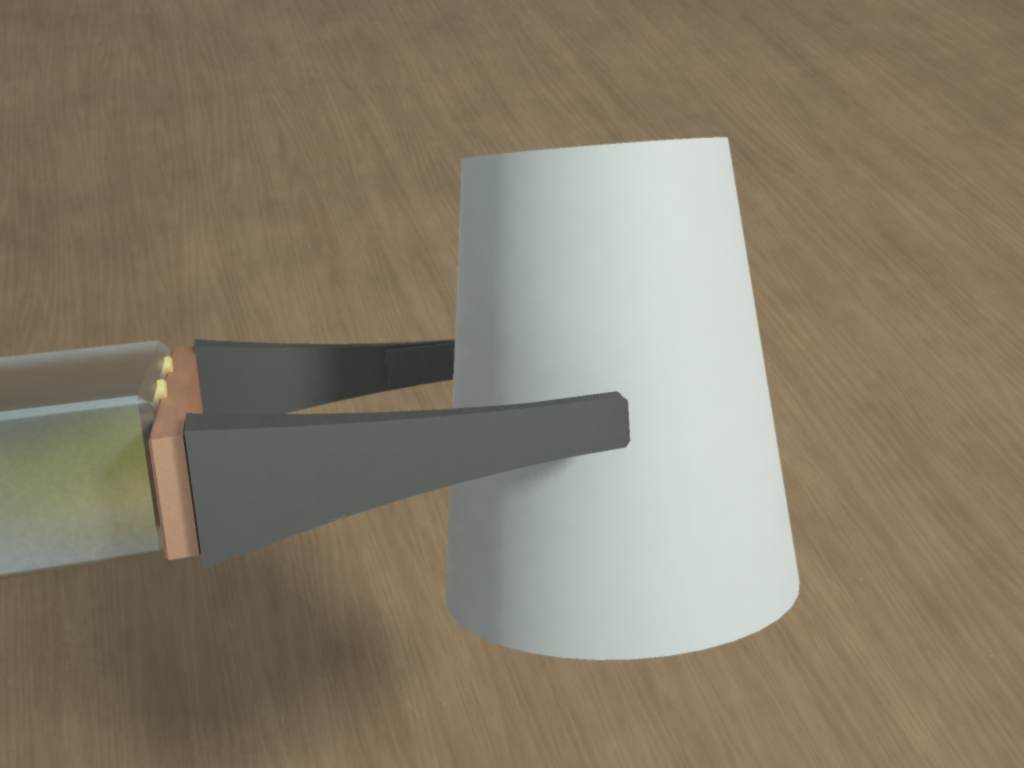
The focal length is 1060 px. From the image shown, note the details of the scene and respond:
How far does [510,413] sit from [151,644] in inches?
11.93

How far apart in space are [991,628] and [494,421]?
33.1 centimetres

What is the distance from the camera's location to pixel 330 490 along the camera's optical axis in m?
0.18

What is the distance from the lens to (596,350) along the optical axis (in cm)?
22.0

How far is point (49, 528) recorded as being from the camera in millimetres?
188

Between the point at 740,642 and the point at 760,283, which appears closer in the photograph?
the point at 740,642

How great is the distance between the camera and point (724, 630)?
227 mm

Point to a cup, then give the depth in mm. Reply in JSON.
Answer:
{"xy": [688, 365], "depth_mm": 222}

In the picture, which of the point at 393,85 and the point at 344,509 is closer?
the point at 344,509

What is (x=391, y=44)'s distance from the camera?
84.9 centimetres

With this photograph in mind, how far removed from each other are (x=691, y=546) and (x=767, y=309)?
1.295 ft

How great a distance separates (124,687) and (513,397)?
0.28 meters

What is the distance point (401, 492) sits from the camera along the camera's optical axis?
0.627 ft

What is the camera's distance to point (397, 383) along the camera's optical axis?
0.29 m

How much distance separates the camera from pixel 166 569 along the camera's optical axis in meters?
0.47

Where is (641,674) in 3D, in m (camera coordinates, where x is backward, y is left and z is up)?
(-0.427, -0.052, -0.117)

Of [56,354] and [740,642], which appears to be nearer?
[56,354]

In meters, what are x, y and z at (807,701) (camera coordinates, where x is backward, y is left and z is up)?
(-0.417, -0.116, -0.125)
